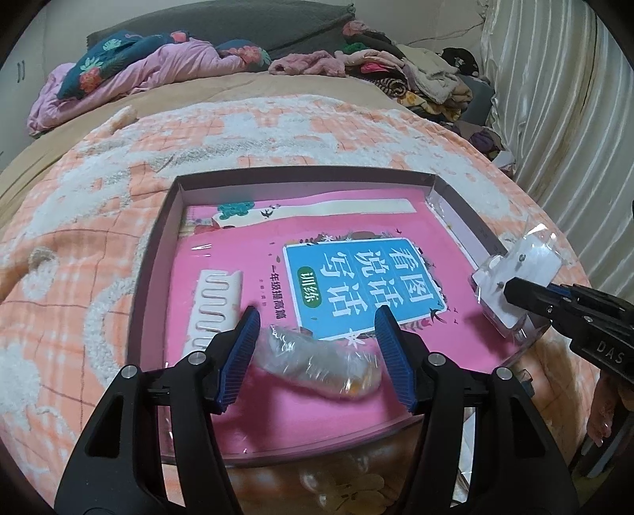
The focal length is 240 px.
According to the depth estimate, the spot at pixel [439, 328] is 6.6 in from the camera.
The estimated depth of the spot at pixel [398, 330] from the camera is 3.7 in.
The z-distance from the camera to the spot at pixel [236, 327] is 3.8 in.
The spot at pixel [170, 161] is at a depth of 11.0 in.
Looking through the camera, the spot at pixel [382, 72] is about 46.1 in away.
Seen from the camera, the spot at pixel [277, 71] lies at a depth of 38.6 in.
